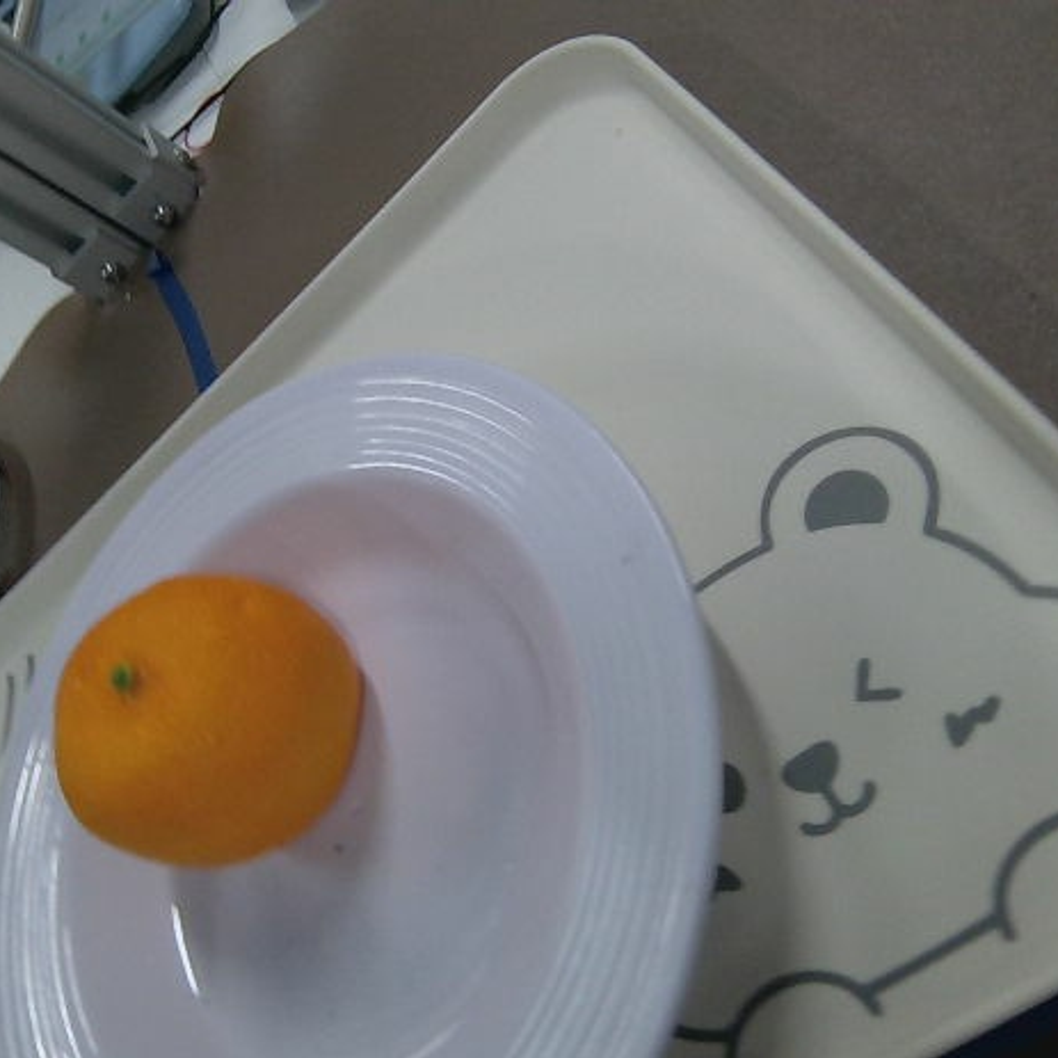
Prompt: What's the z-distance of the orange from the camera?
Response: around 210 millimeters

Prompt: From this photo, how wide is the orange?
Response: around 64 millimeters

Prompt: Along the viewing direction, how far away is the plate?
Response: around 231 millimeters

